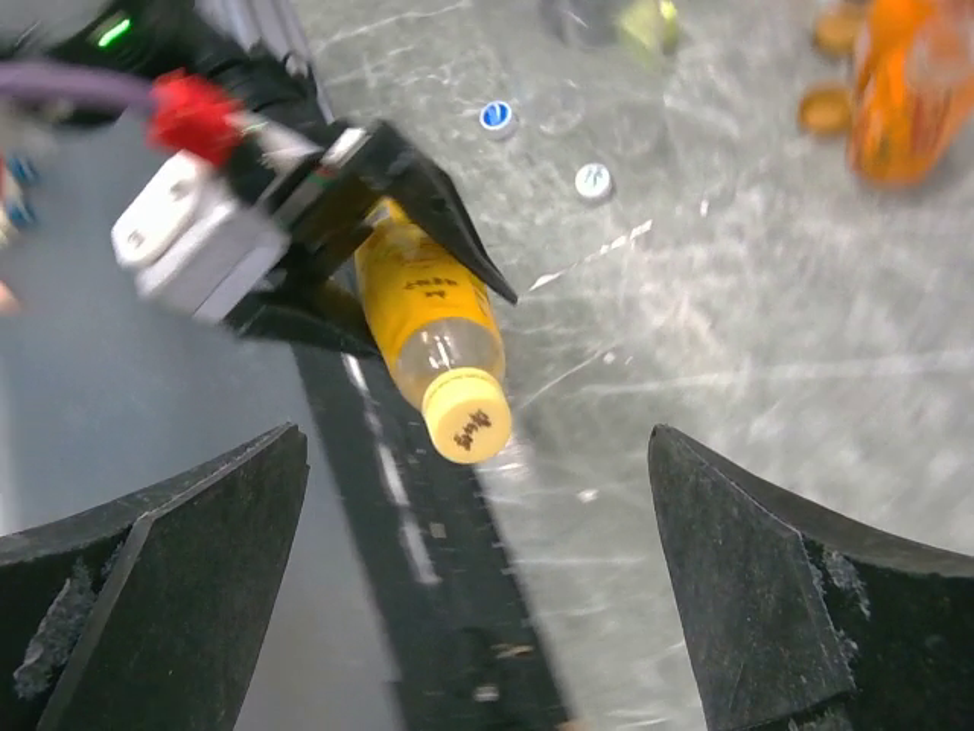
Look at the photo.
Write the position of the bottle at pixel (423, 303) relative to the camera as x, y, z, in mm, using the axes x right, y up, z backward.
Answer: (-31, 25, -251)
